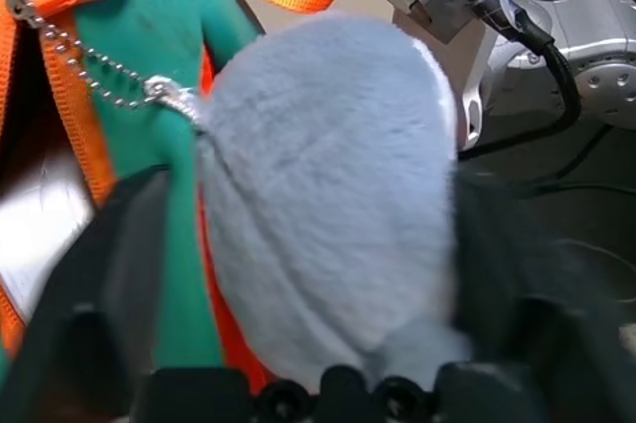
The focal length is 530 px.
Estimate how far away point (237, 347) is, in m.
0.108
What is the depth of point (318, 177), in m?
0.099
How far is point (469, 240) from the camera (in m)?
0.089
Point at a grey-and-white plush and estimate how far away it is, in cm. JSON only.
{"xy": [330, 184], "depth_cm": 9.8}
